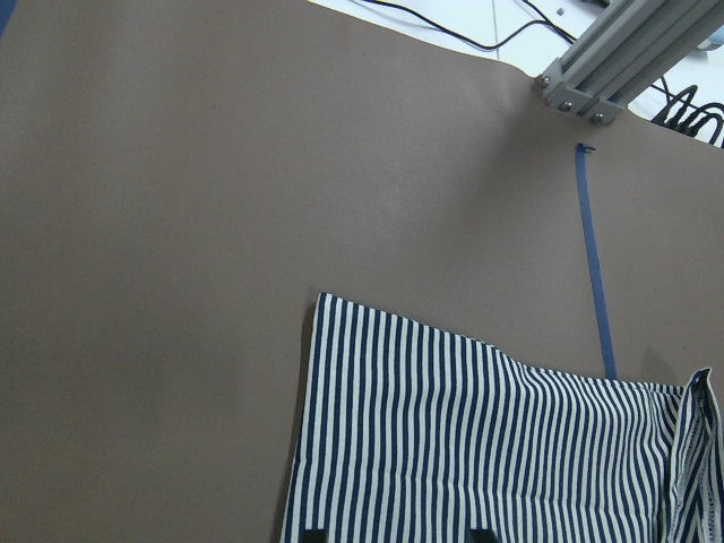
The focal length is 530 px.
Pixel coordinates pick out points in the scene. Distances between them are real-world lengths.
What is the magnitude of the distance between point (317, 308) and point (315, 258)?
0.102 feet

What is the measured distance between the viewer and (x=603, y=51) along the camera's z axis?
0.38 metres

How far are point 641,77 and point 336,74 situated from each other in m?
0.23

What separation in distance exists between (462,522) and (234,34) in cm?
32.3

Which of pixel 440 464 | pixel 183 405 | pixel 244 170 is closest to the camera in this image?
pixel 183 405

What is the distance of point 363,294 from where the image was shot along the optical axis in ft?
1.00

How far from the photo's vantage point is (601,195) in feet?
1.35

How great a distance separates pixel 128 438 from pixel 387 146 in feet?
0.77

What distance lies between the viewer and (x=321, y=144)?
0.34 m

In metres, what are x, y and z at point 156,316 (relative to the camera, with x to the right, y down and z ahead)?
(-0.101, 0.021, 0.259)

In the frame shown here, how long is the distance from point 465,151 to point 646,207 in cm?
16.6

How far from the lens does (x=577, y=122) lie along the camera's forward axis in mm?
435

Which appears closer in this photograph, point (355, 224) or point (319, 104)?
point (355, 224)

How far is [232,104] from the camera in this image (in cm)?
32.3

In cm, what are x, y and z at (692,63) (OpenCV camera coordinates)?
(46.7, -29.8, 74.0)

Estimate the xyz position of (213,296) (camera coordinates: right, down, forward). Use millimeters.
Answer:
(-77, 12, 273)

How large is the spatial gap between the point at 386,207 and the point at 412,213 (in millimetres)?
18

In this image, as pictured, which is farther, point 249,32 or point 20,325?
point 249,32

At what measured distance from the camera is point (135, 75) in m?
0.31

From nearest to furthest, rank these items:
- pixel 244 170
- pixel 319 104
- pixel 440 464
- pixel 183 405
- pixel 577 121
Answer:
pixel 183 405
pixel 440 464
pixel 244 170
pixel 319 104
pixel 577 121

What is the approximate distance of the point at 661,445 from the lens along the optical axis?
334 millimetres

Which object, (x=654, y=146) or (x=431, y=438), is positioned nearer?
(x=431, y=438)

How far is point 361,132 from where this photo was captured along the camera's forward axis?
0.35 metres
